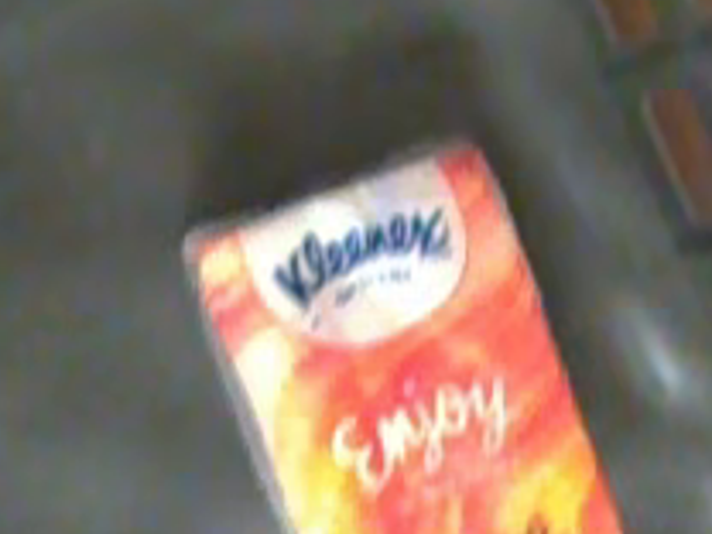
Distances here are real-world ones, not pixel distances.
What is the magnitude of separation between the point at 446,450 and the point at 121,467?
0.057 m

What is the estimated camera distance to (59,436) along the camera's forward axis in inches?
7.48

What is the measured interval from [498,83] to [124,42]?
2.66 inches

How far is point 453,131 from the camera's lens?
0.672 ft

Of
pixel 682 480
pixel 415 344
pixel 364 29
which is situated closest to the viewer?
pixel 415 344

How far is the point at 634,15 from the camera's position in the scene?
18.8 centimetres

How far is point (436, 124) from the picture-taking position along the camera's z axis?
0.204 m

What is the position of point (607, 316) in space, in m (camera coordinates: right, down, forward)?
(0.049, 0.010, 0.215)

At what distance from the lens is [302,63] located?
0.197 metres

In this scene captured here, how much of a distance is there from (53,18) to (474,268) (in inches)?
3.18

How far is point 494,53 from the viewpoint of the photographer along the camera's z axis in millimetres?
204

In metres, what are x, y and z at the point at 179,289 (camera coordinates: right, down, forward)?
(-0.030, 0.004, 0.193)

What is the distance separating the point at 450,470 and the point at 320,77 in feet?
0.238

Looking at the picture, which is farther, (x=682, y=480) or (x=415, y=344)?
(x=682, y=480)

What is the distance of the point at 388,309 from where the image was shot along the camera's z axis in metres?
0.177

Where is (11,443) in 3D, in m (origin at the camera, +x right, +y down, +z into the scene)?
(-0.058, 0.030, 0.188)

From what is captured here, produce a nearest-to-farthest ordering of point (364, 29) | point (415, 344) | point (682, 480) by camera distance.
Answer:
1. point (415, 344)
2. point (364, 29)
3. point (682, 480)

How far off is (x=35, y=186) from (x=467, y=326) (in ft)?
0.248

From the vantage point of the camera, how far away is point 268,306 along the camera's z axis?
17.3 centimetres

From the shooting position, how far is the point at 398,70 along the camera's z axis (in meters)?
0.202
